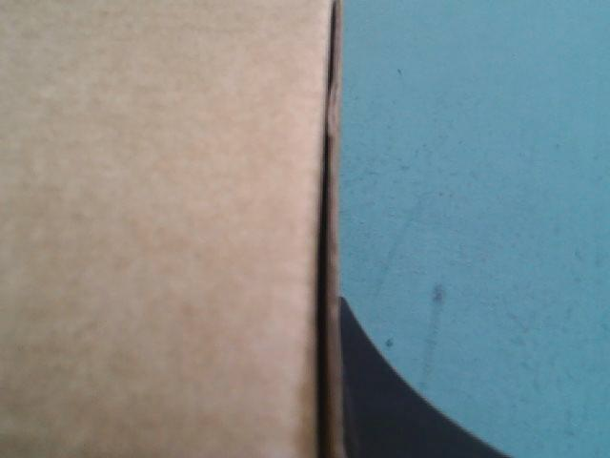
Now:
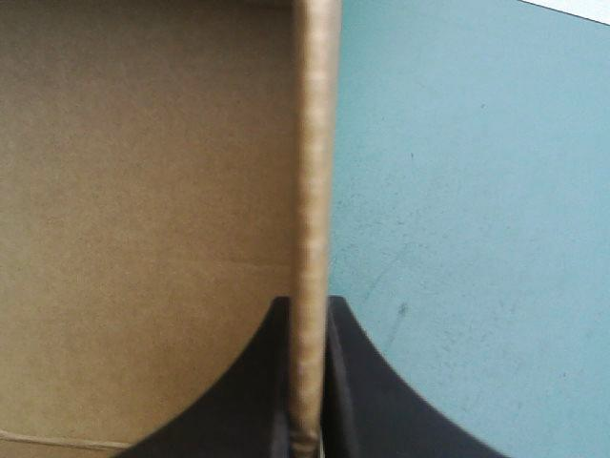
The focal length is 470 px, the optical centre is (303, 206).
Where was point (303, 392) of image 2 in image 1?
moved
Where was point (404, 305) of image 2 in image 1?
[439, 288]
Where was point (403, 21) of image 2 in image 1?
out of view
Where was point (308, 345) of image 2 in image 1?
moved
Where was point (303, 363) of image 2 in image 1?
moved
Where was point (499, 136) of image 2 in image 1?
[512, 28]
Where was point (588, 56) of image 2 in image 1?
out of view
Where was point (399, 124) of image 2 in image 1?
[371, 33]
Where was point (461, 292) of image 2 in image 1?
[518, 251]
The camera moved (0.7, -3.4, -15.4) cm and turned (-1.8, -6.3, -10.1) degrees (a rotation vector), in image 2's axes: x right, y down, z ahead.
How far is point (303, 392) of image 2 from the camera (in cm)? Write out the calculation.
Same point in image 1: it moved, so can't triangulate
Depth by eye ≈ 9.0 cm
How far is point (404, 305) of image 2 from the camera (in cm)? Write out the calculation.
Same point in image 1: (439, 288)
Lens distortion: small
With the camera's turn undone = (439, 288) rotated by (1.8, 6.3, 10.1) degrees = (480, 304)
Shift in x = 480 − 404 = 76 px
Pixels from centre = 480 − 303 = 177 px
Depth = (focal length × move right − pixels from centre × move ahead) / shift = (470 × 0.7 − 177 × (-15.4)) / 76 = (329 − (-2725.8)) / 76 = 3054.8 / 76 = 40.2 cm
